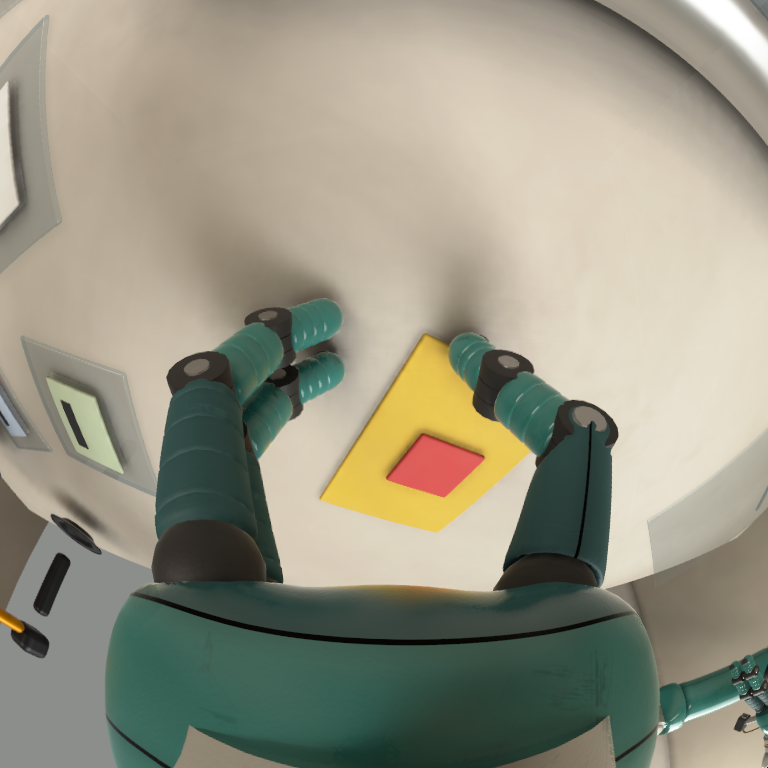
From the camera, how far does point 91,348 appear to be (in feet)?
0.453

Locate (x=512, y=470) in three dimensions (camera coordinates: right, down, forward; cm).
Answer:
(7.7, 5.2, 18.1)

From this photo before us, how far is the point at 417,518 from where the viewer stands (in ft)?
0.676

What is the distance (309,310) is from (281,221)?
3.7 cm

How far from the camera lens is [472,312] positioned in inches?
4.93

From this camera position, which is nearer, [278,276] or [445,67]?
[445,67]

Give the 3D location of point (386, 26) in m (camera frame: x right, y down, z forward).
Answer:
(0.001, -0.119, 0.062)

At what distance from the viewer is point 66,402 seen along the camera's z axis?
0.153 m

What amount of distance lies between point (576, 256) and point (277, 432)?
0.131 m

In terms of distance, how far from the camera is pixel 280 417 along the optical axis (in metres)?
0.106

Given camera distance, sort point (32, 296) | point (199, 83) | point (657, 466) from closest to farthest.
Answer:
point (199, 83) < point (32, 296) < point (657, 466)

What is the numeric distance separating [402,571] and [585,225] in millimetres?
295

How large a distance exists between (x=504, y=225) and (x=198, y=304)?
5.07 inches

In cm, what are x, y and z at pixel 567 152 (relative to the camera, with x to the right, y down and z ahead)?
(6.7, -8.4, 8.5)

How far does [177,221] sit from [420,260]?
3.93 inches

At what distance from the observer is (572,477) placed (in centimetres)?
6.2

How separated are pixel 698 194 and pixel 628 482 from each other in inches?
7.92

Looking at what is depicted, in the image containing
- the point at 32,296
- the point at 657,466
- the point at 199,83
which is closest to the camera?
the point at 199,83

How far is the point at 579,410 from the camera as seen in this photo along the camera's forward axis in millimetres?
80

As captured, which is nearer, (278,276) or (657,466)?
(278,276)

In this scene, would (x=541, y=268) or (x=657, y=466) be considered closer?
(x=541, y=268)

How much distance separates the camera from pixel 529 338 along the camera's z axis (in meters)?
0.131

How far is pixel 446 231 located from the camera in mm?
107
